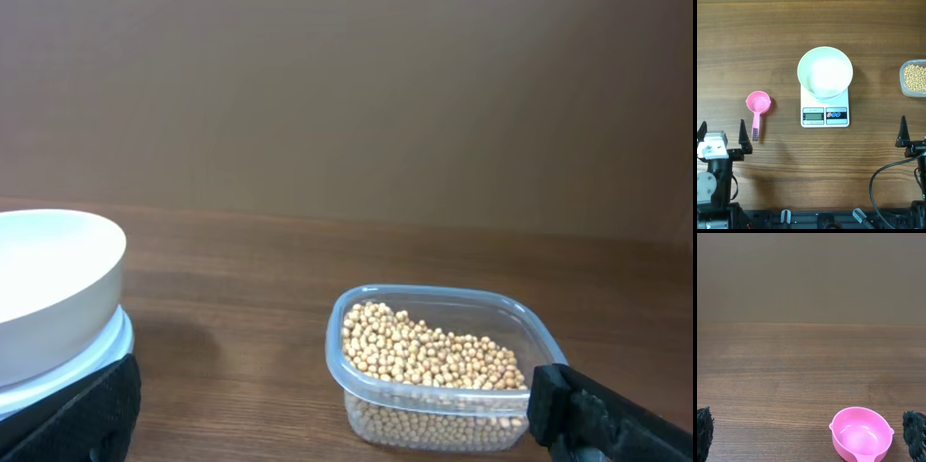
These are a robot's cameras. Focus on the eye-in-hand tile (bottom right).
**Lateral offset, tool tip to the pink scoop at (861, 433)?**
Right: 6.5 cm

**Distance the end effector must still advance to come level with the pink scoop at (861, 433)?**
12.6 cm

